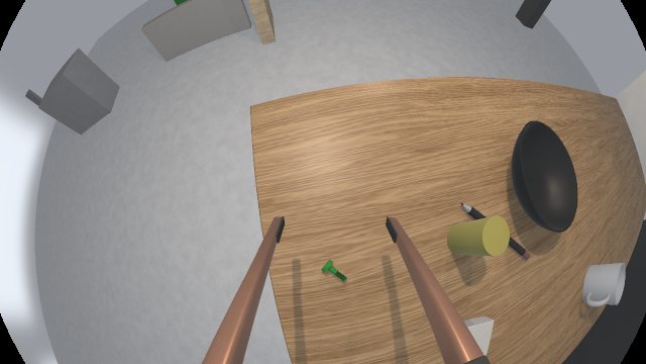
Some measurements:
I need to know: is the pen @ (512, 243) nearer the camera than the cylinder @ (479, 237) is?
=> No.
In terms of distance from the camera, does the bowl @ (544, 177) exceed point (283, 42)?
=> No.
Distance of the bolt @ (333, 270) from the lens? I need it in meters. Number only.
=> 0.206
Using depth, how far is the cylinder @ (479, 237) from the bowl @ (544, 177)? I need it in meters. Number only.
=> 0.231
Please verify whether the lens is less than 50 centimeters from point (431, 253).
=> Yes.
